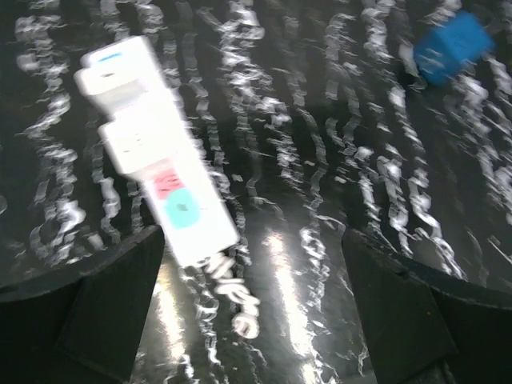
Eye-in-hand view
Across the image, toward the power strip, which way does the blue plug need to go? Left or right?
left
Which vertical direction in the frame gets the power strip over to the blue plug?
up
